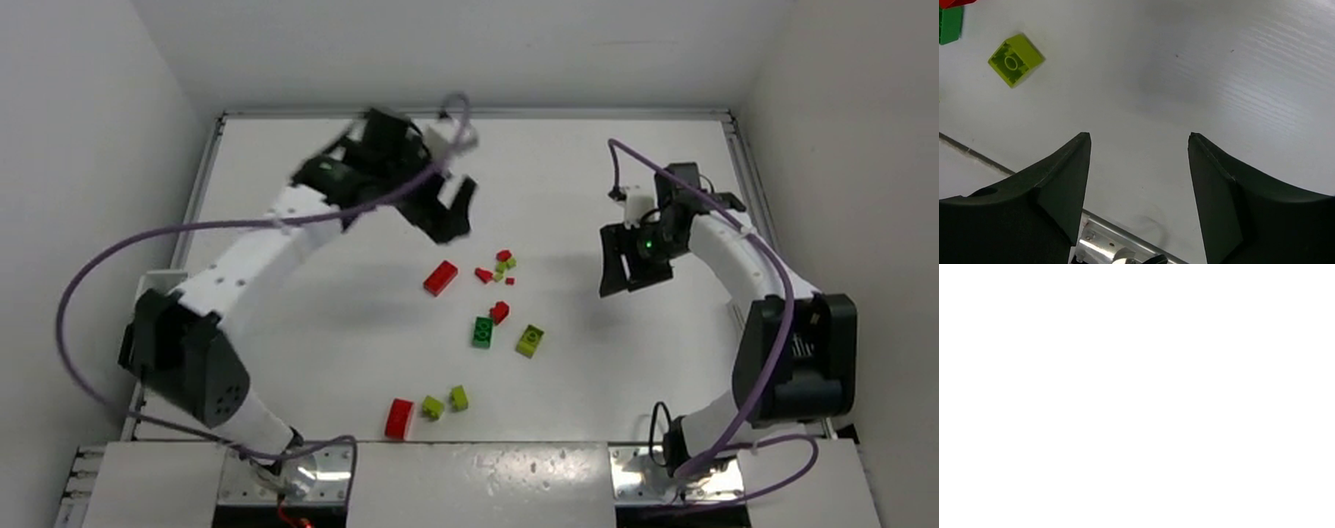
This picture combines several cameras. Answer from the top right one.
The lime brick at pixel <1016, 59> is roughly 1.7 inches across.
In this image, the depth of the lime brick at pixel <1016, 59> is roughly 9.5 inches.
